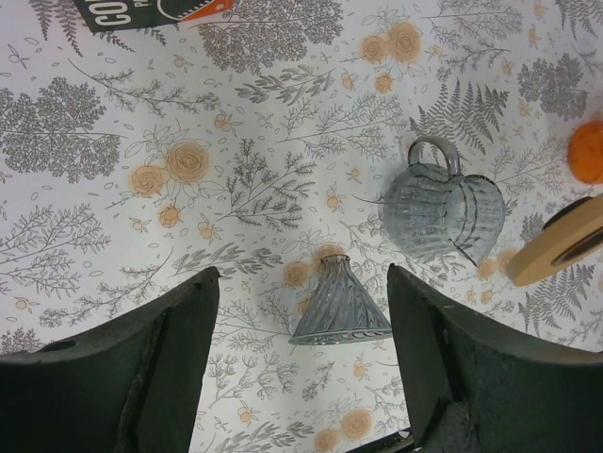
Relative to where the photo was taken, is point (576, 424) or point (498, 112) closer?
point (576, 424)

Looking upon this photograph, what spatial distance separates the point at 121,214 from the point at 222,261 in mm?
105

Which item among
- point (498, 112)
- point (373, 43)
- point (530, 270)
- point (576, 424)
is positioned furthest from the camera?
point (498, 112)

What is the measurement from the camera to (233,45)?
36.2 cm

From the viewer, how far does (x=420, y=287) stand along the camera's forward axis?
0.383 feet

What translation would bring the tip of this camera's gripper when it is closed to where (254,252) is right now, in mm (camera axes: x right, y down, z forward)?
(-52, 6, 235)

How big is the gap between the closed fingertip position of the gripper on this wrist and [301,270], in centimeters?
25.5

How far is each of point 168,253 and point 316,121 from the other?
0.20 m

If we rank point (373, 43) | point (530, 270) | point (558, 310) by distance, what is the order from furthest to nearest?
point (558, 310) > point (373, 43) > point (530, 270)

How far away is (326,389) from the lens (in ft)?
1.39

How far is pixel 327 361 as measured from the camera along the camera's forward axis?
0.42 m

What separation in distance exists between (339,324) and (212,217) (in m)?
0.16

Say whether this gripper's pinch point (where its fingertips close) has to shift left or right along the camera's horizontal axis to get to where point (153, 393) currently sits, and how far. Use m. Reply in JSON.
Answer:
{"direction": "left", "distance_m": 0.034}

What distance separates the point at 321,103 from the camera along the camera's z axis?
1.299 ft

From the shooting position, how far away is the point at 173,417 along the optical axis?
3.84 inches

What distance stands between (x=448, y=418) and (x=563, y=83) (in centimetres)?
58.2

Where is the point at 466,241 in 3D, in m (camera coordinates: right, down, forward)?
(0.155, 0.013, 0.357)

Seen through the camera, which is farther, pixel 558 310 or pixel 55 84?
pixel 558 310

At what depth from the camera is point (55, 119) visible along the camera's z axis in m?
0.32

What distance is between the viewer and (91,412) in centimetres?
6.1

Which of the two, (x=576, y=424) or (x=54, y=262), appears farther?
(x=54, y=262)

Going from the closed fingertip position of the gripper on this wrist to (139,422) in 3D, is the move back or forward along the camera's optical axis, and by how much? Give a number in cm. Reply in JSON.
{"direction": "back", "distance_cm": 7.1}

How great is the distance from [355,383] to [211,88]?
0.36 m

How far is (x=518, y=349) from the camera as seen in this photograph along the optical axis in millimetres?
67

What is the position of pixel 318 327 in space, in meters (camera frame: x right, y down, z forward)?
(0.011, 0.090, 0.332)

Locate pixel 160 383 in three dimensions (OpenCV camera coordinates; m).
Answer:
(-0.036, 0.038, 0.089)

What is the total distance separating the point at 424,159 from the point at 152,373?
416mm
